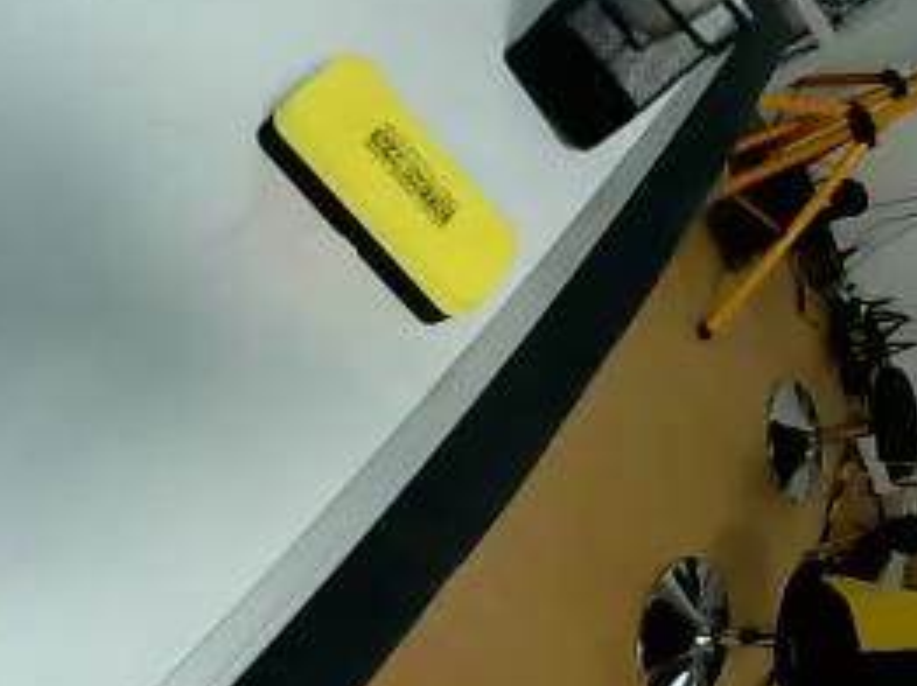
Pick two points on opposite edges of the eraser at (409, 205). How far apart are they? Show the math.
Real size: about 11.3 cm
Opposite edges: (298, 81), (491, 298)
Apparent size = sqrt((491 - 298)^2 + (298 - 81)^2) = 290 px
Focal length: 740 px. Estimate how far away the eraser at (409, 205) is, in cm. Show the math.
Distance from the camera = focal length * real size / apparent size = 740 * 11.3 / 290 = 28.8 cm
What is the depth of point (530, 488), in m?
1.326
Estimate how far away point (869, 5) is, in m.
1.769
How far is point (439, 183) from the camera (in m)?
0.294
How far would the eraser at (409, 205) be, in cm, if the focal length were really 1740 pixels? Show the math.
Distance from the camera = focal length * real size / apparent size = 1740 * 11.3 / 290 = 67.8 cm
